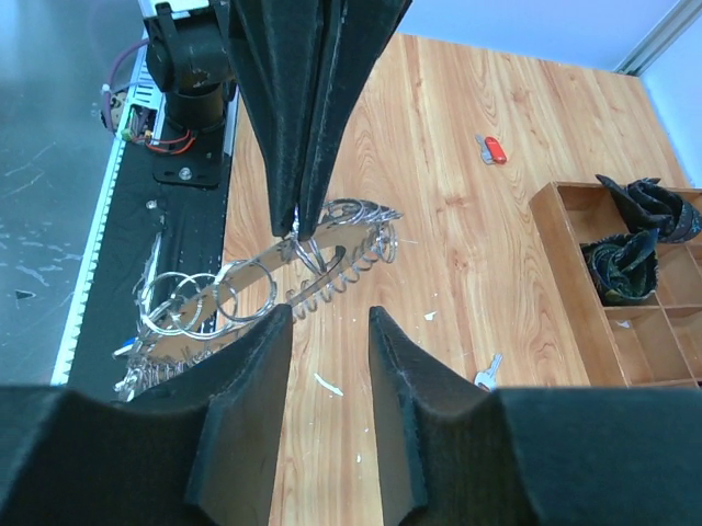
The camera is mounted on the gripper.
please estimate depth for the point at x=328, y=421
The point at x=328, y=421 appears at a camera distance of 40.0 cm.
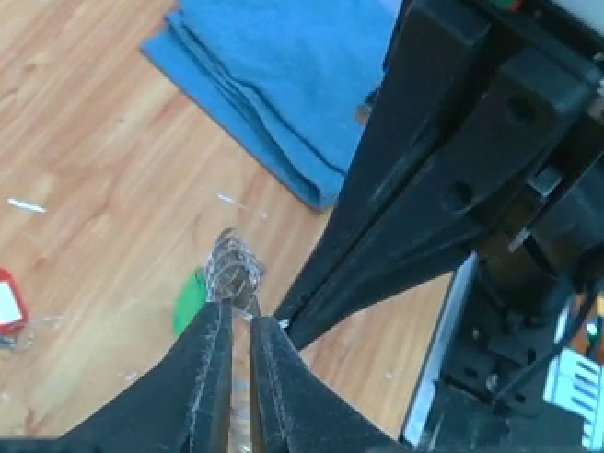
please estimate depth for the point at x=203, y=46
The point at x=203, y=46 appears at a camera distance of 59.8 cm.
